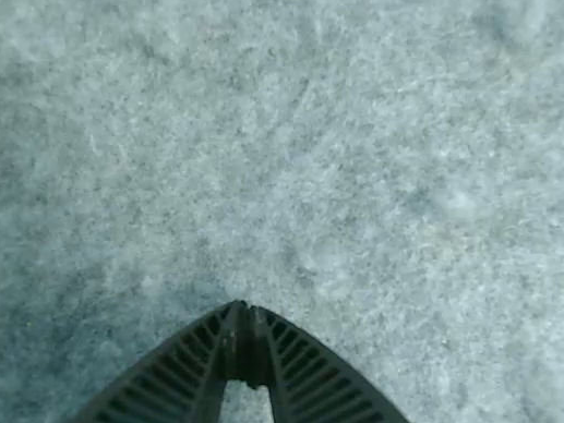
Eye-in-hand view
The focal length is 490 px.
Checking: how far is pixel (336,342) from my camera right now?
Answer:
13.4cm
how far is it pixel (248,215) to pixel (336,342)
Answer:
4.3cm
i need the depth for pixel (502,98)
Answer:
14.5cm
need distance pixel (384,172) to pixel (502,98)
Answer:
4.1cm
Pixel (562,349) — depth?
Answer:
13.1cm
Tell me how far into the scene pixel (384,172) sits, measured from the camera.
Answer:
14.2cm
